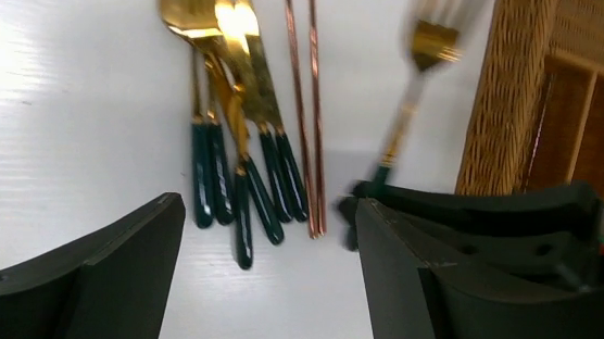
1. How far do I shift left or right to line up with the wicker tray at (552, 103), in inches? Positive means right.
+11.8
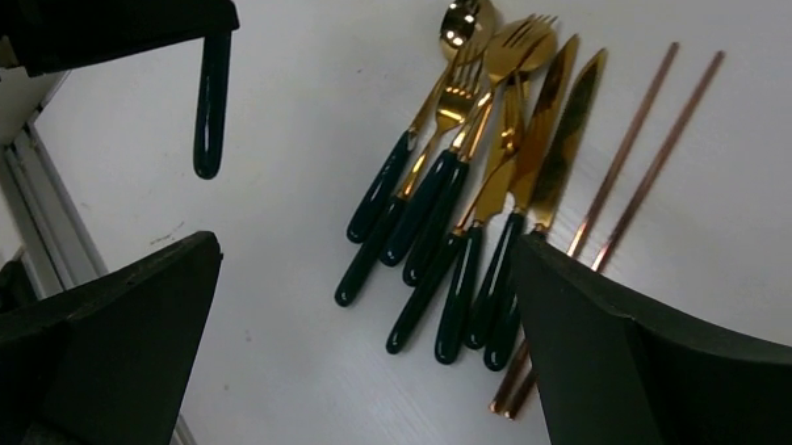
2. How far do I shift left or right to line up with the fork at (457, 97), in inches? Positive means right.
+2.1
